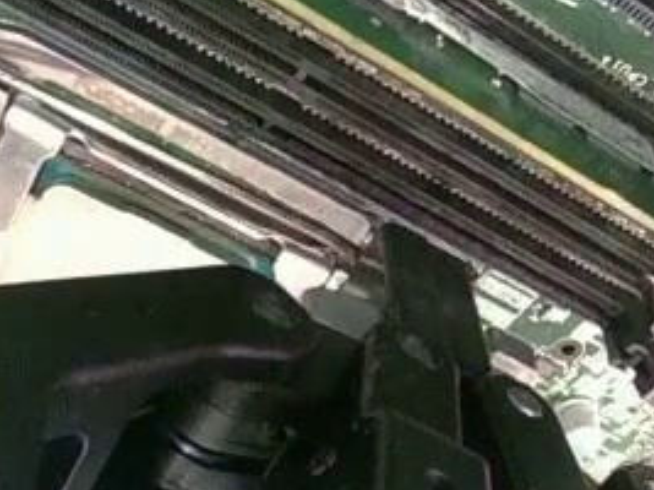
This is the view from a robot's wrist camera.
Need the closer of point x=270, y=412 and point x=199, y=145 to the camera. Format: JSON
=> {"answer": "point x=270, y=412"}
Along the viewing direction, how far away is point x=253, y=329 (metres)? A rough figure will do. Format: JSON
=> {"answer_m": 0.11}
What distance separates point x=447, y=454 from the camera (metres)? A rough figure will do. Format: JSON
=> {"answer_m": 0.10}
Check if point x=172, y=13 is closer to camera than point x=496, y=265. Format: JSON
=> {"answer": true}
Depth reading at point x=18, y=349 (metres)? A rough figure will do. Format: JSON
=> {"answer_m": 0.09}
